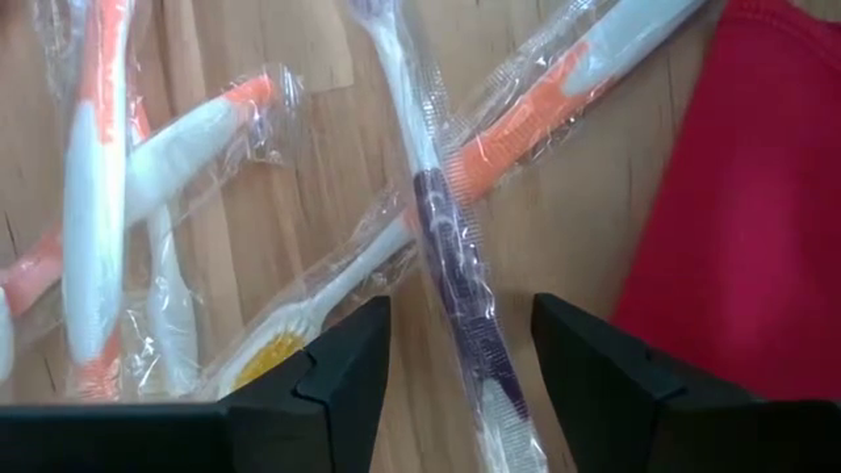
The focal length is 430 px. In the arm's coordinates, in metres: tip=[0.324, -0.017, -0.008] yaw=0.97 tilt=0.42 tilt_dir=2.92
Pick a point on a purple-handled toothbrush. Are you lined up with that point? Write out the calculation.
Purple-handled toothbrush: at (454, 281)
Where the gripper would land: (470, 308)
Gap right in the image: about -0.003 m
Gap up in the image: about 0.008 m
Image right, in the arm's axes = (cos(yaw), sin(yaw)) = (cos(0.97), sin(0.97)) = (0.565, 0.825)
Image up, in the arm's axes = (-sin(yaw), cos(yaw)) = (-0.825, 0.565)
Move = gap right * image right + gap up * image up = -0.003 * (0.565, 0.825) + 0.008 * (-0.825, 0.565) = (-0.008, 0.002) m
Target = tip + move = (0.324, -0.017) + (-0.008, 0.002) = (0.316, -0.015) m
Distance to move = sqrt((-0.008)^2 + 0.002^2) = 0.008 m
Lined up (within 0.02 m)? 0.008 < 0.02, so yes
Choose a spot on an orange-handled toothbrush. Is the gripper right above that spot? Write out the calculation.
Orange-handled toothbrush: at (552, 97)
Where the gripper would land: (470, 308)
Gap right in the image: about 0.020 m
Gap up in the image: about 0.052 m
Image right, in the arm's axes = (cos(yaw), sin(yaw)) = (cos(0.97), sin(0.97)) = (0.565, 0.825)
Image up, in the arm's axes = (-sin(yaw), cos(yaw)) = (-0.825, 0.565)
Move = gap right * image right + gap up * image up = 0.020 * (0.565, 0.825) + 0.052 * (-0.825, 0.565) = (-0.032, 0.046) m
Target = tip + move = (0.324, -0.017) + (-0.032, 0.046) = (0.292, 0.029) m
Distance to move = sqrt((-0.032)^2 + 0.046^2) = 0.056 m
Lined up (within 0.02 m)? 0.056 >= 0.02, so no
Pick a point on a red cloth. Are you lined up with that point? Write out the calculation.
Red cloth: at (756, 197)
Where the gripper would land: (470, 308)
Gap right in the image: about 0.063 m
Gap up in the image: about 0.027 m
Image right, in the arm's axes = (cos(yaw), sin(yaw)) = (cos(0.97), sin(0.97)) = (0.565, 0.825)
Image up, in the arm's axes = (-sin(yaw), cos(yaw)) = (-0.825, 0.565)
Move = gap right * image right + gap up * image up = 0.063 * (0.565, 0.825) + 0.027 * (-0.825, 0.565) = (0.013, 0.067) m
Target = tip + move = (0.324, -0.017) + (0.013, 0.067) = (0.337, 0.050) m
Distance to move = sqrt(0.013^2 + 0.067^2) = 0.068 m
Lined up (within 0.02 m)? 0.068 >= 0.02, so no
